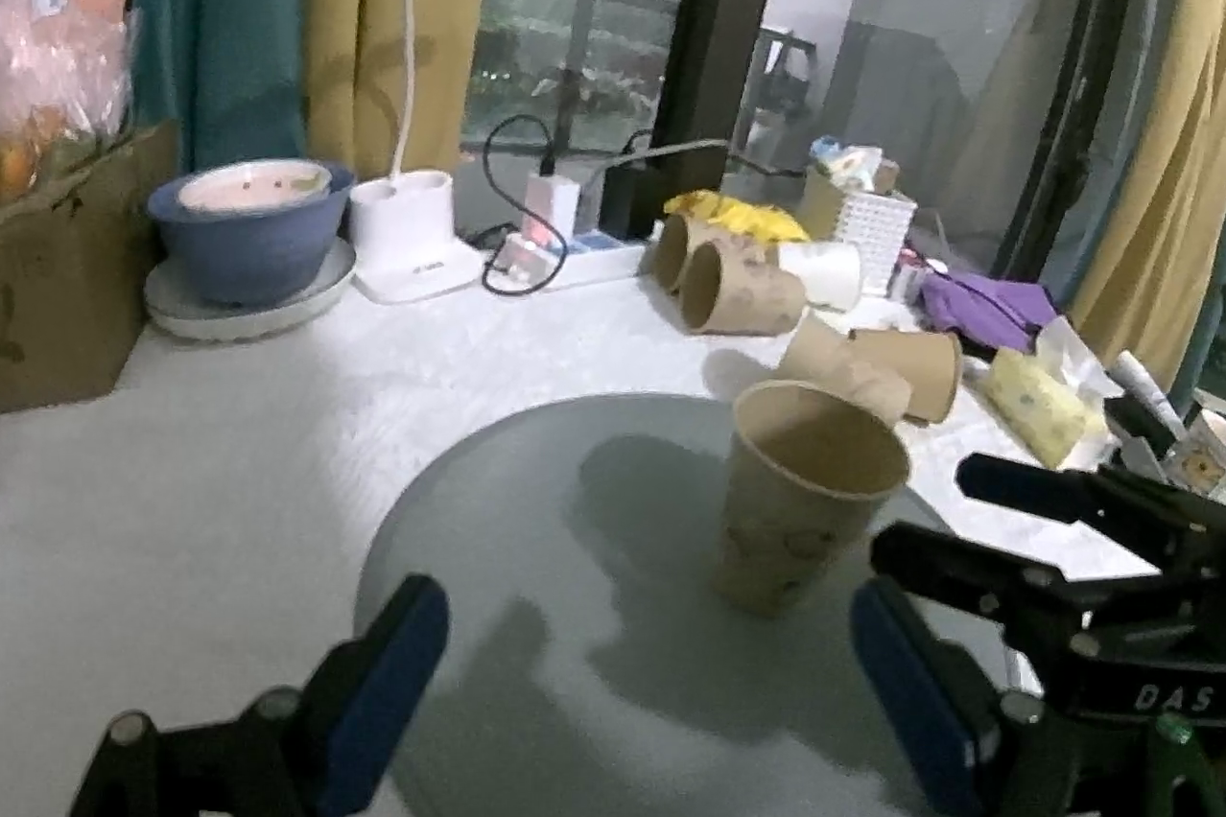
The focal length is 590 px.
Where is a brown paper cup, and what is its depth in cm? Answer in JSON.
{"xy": [731, 292], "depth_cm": 42.2}
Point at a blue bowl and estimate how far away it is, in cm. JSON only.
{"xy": [235, 258], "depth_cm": 30.3}
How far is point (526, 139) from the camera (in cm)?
57.2
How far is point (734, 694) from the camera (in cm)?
21.3
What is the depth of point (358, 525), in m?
0.243
